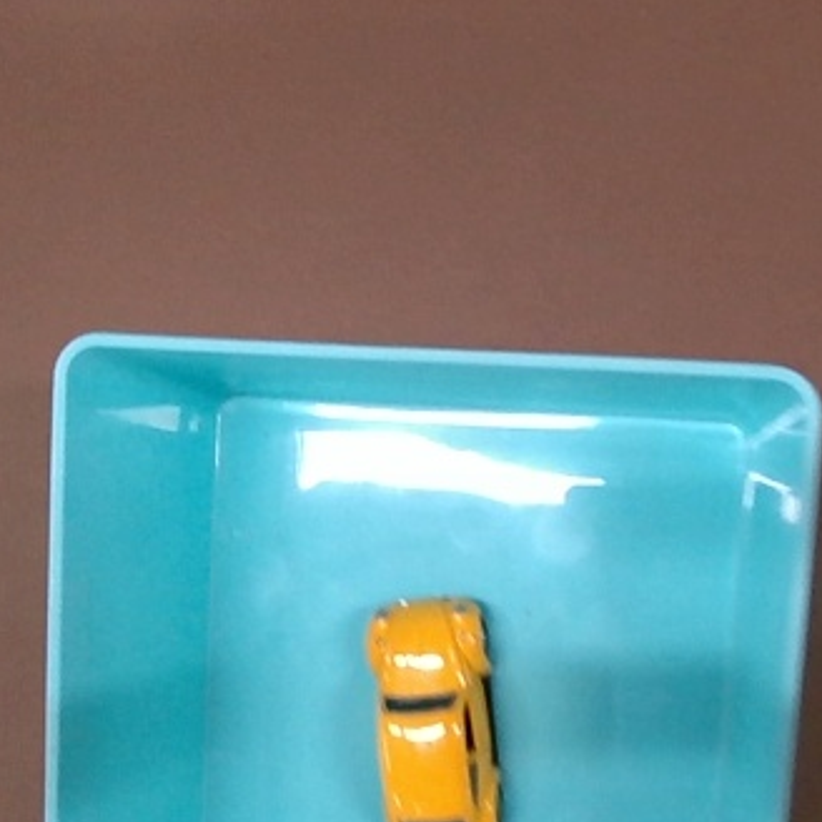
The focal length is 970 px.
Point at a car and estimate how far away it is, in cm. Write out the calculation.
Location: (432, 725)
Edge pixels: (376, 735), (493, 723)
Size in the image = √((493 - 376)² + (735 - 723)²) = 118 px
Real size ≈ 4.7 cm
Distance = focal length × real size / size in the image = 970 × 4.7 / 118 = 38.6 cm
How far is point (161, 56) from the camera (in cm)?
40.5
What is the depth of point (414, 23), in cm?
39.2
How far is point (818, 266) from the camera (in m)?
0.38
